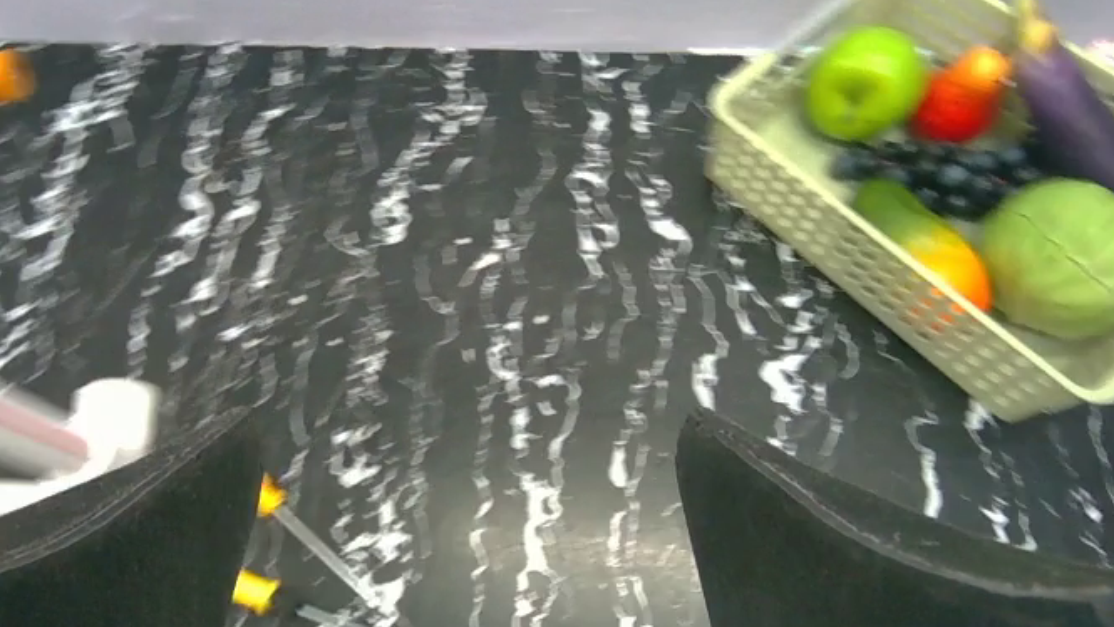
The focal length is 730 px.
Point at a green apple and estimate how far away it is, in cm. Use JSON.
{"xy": [863, 79], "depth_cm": 50.6}
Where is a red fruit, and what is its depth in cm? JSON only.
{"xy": [964, 94], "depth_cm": 50.8}
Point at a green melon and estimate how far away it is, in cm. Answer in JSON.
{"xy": [1079, 257], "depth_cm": 42.4}
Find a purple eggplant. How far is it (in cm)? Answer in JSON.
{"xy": [1089, 123], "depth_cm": 46.3}
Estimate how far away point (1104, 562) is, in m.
0.438
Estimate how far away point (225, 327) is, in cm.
56.3
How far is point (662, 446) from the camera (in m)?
0.494
